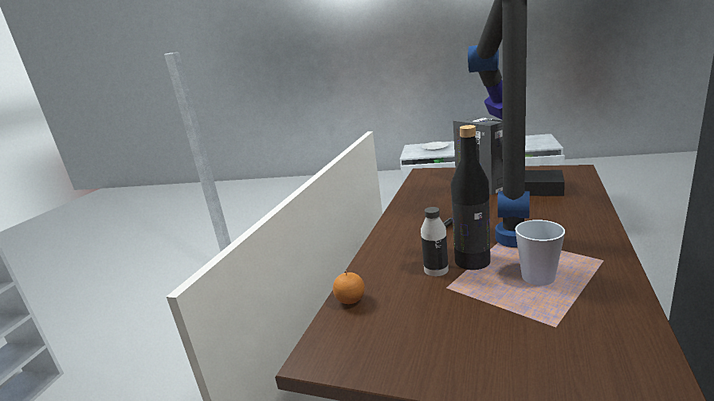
(1) How much further away from here is the box near 544,182 than the bottle near 470,206 (cm)? Digits only.
Solution: 34.1
(2) Would the point at 448,229 be farther from the viewpoint than the point at 426,255? (yes/no)
Solution: yes
(3) I'm checking: the cup near 539,251 further than 40 cm from the camera? (yes/no)
Solution: yes
(4) Does the point at 429,352 lie beyond 110 cm of the camera? (yes/no)
Solution: no
(5) Check whether the distance from the camera to the point at 285,321 is below 50 cm. (yes/no)
Solution: no
(6) distance camera the point at 496,152
(Unit: cm) Digits only.
Solution: 122.5
(7) depth from camera for the point at 487,198
(Unit: cm) Digits only.
Solution: 85.6
